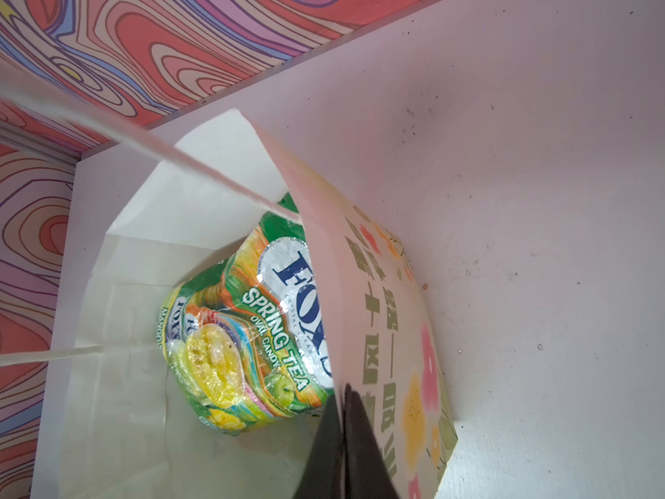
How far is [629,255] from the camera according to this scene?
0.884 ft

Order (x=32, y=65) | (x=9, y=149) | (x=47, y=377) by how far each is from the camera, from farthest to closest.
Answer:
(x=9, y=149)
(x=47, y=377)
(x=32, y=65)

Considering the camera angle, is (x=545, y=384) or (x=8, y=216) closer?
(x=545, y=384)

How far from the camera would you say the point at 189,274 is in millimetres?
216

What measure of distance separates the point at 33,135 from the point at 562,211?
1049mm

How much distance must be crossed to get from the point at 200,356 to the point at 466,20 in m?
0.49

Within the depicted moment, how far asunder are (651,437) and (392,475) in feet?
0.98

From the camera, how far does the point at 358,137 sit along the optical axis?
414 millimetres

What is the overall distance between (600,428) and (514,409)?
0.07 metres

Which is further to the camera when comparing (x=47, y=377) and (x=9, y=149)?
(x=9, y=149)

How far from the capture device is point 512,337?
295 mm

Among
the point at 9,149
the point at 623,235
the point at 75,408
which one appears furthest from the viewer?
the point at 9,149

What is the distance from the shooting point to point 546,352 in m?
0.28

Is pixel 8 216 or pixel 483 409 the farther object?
pixel 8 216

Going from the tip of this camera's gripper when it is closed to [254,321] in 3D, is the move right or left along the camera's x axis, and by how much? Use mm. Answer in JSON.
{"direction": "left", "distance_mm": 48}

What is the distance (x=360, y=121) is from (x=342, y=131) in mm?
31

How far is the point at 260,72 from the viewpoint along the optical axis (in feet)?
1.77

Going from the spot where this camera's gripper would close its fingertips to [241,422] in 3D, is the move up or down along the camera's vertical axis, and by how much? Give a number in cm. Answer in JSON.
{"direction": "down", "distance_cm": 5.6}

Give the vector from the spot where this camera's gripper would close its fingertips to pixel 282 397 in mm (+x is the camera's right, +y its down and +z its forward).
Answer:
(-32, 35, 78)

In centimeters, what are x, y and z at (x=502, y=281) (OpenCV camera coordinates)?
(19.1, 3.3, 30.8)

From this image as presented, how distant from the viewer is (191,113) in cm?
57.7

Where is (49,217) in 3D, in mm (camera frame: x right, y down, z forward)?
(-695, -74, 702)

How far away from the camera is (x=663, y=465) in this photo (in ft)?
0.78

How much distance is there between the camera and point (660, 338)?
25.1 centimetres

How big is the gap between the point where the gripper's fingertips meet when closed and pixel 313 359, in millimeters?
65

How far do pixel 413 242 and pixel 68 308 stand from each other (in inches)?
29.01

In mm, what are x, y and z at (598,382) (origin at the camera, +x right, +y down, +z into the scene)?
(256, 119, 262)
